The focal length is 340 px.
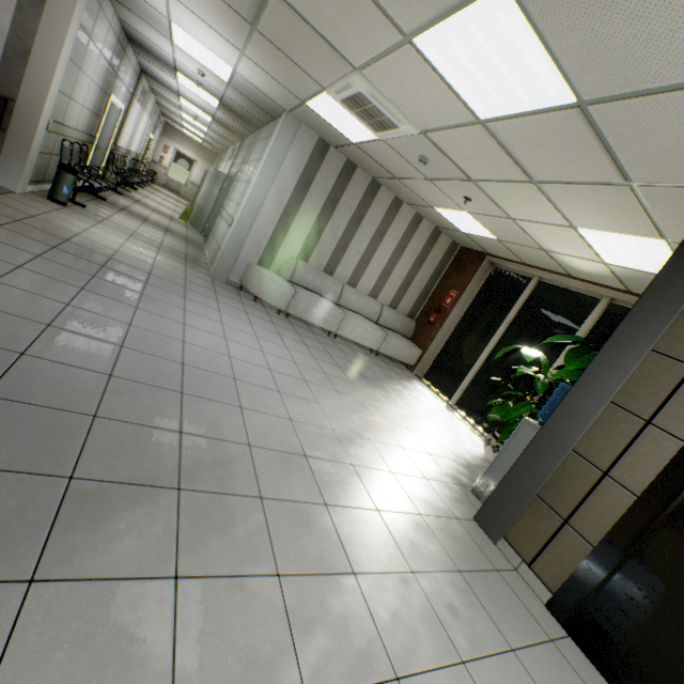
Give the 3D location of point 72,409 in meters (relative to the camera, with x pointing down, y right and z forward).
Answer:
(0.40, -1.59, 2.02)

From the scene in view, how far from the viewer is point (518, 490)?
3098 millimetres

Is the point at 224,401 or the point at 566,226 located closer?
the point at 224,401

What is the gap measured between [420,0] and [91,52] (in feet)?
20.9

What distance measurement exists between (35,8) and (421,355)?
8624mm

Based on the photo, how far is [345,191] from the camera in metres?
7.03

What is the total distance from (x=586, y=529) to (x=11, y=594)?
341cm

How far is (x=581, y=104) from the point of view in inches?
96.1

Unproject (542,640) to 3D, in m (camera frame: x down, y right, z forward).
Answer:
(2.02, 1.35, 2.31)

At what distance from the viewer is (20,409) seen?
1.84m

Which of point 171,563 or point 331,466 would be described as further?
point 331,466

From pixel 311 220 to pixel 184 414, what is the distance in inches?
214

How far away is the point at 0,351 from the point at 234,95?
6.90 m

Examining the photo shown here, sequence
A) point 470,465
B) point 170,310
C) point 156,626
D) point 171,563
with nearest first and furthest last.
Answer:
1. point 156,626
2. point 171,563
3. point 170,310
4. point 470,465

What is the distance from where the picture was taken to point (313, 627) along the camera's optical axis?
5.24ft

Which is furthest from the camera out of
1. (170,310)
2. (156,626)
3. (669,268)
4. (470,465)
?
(470,465)

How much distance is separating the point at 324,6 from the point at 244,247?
4321 mm

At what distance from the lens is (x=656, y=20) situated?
1695mm

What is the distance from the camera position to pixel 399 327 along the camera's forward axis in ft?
28.4

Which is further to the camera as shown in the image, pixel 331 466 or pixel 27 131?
pixel 27 131

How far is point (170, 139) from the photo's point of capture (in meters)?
19.9

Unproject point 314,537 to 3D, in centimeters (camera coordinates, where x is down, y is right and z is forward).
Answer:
(120, -17, 210)

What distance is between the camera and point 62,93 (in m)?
5.33
